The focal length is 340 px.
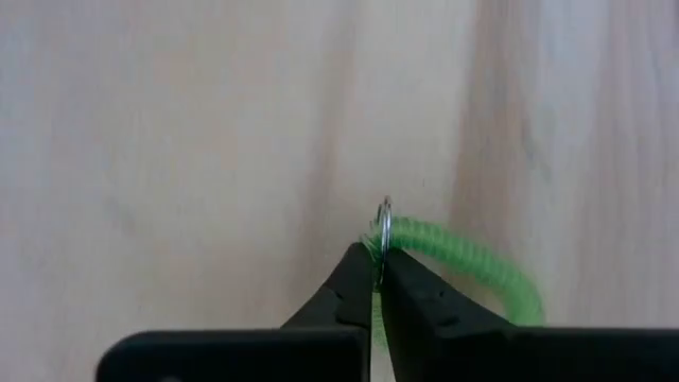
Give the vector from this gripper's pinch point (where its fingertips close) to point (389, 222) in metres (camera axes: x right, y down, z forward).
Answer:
(0.005, -0.010, 0.001)

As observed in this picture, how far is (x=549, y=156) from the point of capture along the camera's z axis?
119mm

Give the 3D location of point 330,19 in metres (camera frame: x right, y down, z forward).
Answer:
(-0.004, -0.060, 0.118)

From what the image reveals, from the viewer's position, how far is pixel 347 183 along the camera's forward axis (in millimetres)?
117

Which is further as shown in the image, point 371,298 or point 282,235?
point 282,235

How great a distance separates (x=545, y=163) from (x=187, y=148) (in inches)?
4.86

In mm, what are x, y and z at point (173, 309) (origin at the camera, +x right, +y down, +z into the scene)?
(-56, 38, 114)

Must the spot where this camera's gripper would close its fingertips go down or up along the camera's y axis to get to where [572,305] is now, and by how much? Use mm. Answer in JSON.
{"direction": "down", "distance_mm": 19}

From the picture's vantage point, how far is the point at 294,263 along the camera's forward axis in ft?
0.38

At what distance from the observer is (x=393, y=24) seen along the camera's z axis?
119 mm

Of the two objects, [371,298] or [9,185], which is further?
[9,185]

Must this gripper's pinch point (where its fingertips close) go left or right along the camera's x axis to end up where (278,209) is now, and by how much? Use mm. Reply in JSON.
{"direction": "left", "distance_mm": 32}

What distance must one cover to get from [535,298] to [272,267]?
90 millimetres

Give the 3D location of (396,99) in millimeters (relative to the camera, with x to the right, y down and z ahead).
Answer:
(19, -33, 118)

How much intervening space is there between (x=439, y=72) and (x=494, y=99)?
0.02 m

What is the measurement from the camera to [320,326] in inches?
2.26

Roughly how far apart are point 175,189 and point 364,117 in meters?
0.07

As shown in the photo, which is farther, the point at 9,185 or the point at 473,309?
the point at 9,185

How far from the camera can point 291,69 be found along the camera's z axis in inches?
4.62

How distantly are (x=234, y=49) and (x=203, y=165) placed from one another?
41 mm

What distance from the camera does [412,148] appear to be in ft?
0.39

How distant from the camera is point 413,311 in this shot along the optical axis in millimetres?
67

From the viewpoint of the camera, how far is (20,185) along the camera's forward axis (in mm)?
114

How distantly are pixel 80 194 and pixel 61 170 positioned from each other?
11mm

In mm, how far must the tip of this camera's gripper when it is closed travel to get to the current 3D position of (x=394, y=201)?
20
